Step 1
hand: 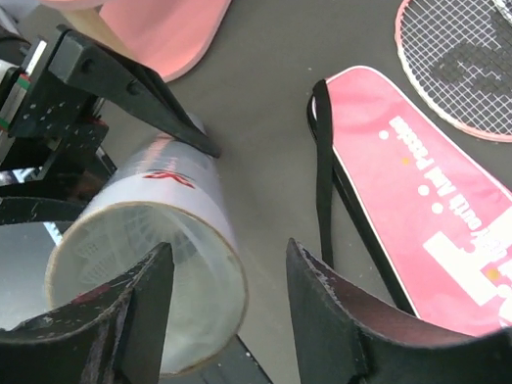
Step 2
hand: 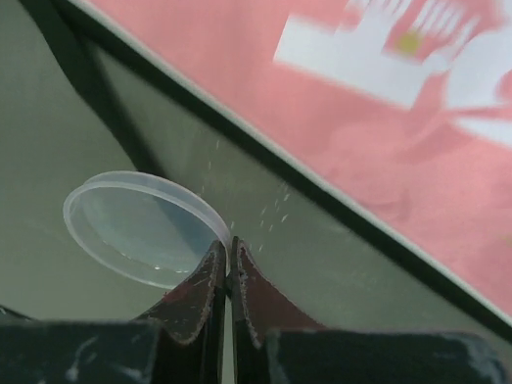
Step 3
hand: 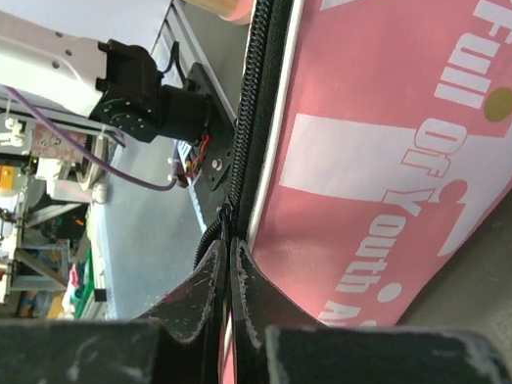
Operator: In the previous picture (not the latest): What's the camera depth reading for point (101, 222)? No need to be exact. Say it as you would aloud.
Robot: seventeen centimetres
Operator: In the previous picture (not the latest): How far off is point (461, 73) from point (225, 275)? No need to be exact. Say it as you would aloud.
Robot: eighteen centimetres
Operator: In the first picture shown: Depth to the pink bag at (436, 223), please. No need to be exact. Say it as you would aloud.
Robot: forty-three centimetres
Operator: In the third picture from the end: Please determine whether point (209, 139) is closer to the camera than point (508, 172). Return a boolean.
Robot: true
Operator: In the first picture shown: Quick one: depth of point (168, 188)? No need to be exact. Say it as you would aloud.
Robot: fifteen centimetres
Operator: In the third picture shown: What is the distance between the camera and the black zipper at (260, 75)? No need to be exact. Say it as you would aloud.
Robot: twelve centimetres
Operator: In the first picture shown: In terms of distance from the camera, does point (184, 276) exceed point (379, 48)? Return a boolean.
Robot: false
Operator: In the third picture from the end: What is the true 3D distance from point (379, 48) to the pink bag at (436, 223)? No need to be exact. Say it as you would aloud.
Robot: twenty-three centimetres
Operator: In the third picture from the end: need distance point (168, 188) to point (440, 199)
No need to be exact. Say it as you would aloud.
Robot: thirty-seven centimetres
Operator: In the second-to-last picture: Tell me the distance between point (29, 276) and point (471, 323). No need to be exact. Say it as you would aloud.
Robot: thirty centimetres
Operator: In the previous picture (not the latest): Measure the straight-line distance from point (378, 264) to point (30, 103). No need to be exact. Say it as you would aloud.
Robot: twenty-five centimetres
